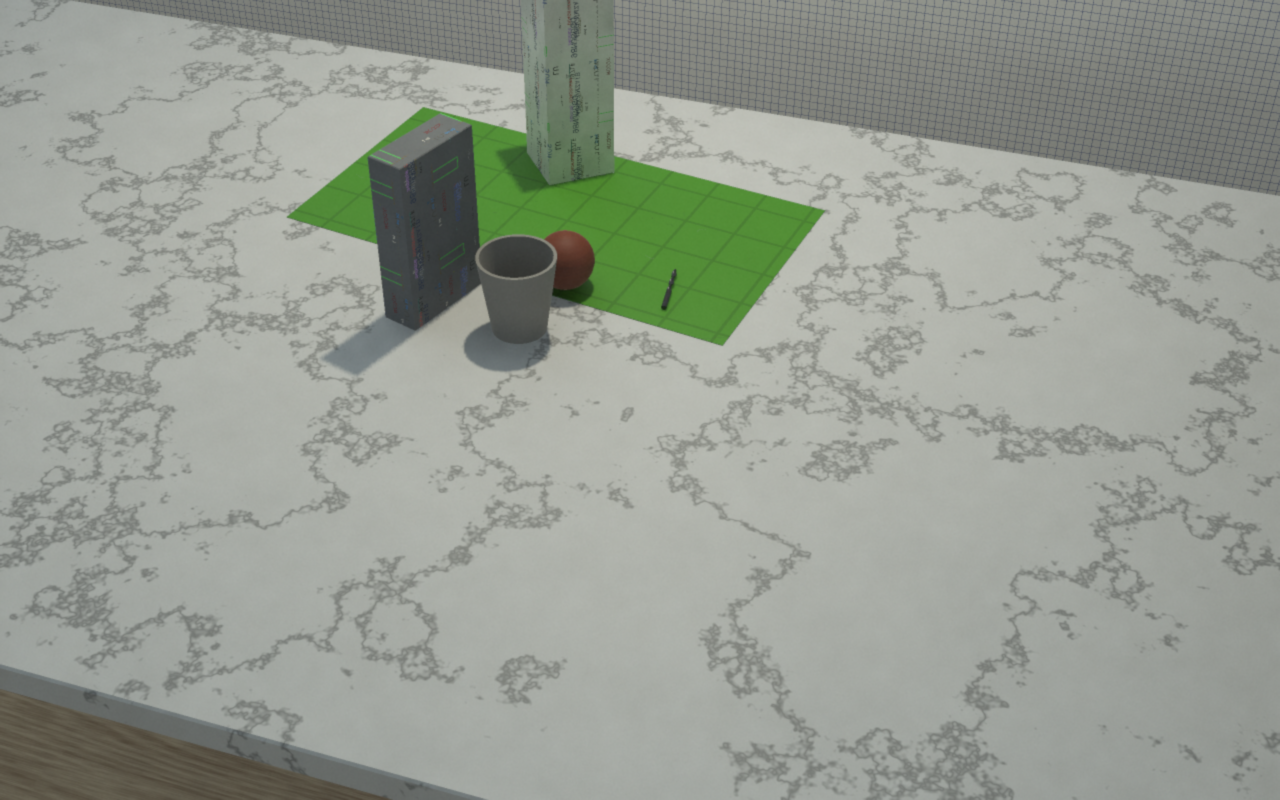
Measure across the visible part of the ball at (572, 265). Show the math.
Physical size ≈ 5.4 cm
Opposite edges: (566, 230), (576, 286)
Size in the image = sqrt((576 - 566)^2 + (286 - 230)^2) = 57 px
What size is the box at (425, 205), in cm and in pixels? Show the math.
Physical size ≈ 18.0 cm
Opposite edges: (417, 127), (438, 313)
Size in the image = sqrt((438 - 417)^2 + (313 - 127)^2) = 187 px
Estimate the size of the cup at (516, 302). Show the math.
Physical size ≈ 10.1 cm
Opposite edges: (516, 234), (516, 343)
Size in the image = 343 - 234 = 109 px
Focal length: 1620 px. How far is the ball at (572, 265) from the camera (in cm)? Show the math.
Distance = focal length * physical size / size in the image = 1620 * 5.4 / 57 = 153.5 cm
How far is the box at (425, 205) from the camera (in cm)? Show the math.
Distance = focal length * physical size / size in the image = 1620 * 18.0 / 187 = 155.9 cm
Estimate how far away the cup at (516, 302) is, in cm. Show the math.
Distance = focal length * physical size / size in the image = 1620 * 10.1 / 109 = 150.1 cm
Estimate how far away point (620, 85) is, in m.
2.08
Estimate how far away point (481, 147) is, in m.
1.77
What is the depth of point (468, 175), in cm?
148.2
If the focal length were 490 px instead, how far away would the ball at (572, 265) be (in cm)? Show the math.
Distance = focal length * physical size / size in the image = 490 * 5.4 / 57 = 46.4 cm
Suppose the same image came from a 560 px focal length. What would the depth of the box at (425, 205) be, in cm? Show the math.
Distance = focal length * physical size / size in the image = 560 * 18.0 / 187 = 53.9 cm
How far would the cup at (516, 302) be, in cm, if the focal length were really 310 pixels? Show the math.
Distance = focal length * physical size / size in the image = 310 * 10.1 / 109 = 28.7 cm
